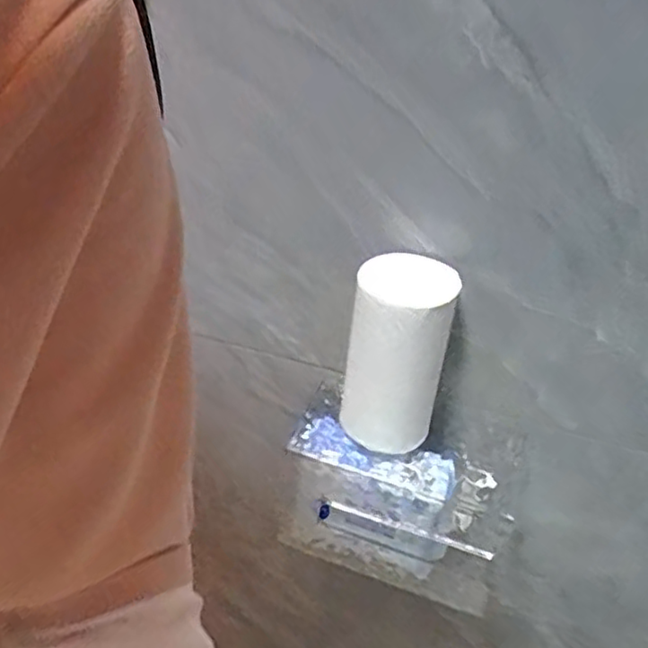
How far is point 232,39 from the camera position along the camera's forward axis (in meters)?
0.409

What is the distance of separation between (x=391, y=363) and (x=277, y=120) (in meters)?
0.175

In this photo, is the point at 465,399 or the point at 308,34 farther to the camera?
the point at 465,399

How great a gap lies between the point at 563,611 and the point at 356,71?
20.39 inches

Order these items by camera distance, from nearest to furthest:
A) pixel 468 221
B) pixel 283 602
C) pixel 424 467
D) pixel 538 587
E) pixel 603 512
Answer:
pixel 468 221 < pixel 424 467 < pixel 603 512 < pixel 538 587 < pixel 283 602

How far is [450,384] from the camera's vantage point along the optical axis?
51.5 centimetres

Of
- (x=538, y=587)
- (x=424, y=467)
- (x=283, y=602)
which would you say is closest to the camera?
(x=424, y=467)

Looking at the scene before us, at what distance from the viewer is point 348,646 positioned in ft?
2.427

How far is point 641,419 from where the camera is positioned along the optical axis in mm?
496

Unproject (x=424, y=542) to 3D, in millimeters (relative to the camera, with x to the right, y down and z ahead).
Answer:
(74, 160, 495)

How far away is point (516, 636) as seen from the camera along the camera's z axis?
0.663m

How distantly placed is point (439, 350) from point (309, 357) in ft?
0.437

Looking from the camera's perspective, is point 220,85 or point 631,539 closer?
point 220,85

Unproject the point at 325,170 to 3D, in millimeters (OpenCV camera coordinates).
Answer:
(1, -102, 451)

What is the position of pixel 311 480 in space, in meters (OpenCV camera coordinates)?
(-0.009, 0.117, 0.504)

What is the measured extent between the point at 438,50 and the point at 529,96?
58 millimetres

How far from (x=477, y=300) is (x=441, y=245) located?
49 millimetres

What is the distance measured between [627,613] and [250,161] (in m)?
0.523

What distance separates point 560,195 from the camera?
16.28 inches

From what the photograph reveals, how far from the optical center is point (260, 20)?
40.3 centimetres

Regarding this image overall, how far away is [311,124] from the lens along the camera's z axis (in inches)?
17.12

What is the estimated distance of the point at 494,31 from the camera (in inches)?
14.48

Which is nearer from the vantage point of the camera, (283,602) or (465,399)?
(465,399)
